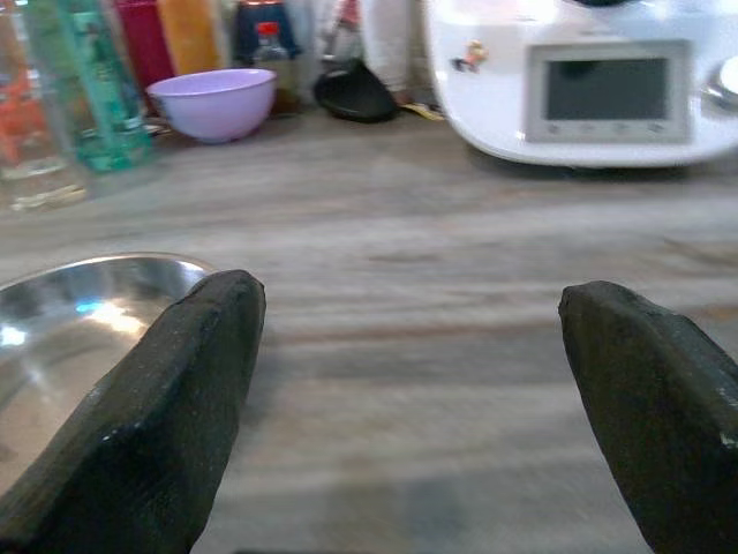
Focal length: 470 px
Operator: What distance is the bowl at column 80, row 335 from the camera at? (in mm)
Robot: Roughly 224 mm
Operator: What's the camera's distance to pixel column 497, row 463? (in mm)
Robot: Roughly 161 mm
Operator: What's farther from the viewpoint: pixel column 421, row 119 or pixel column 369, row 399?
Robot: Pixel column 421, row 119
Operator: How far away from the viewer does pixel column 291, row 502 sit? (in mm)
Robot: Roughly 155 mm
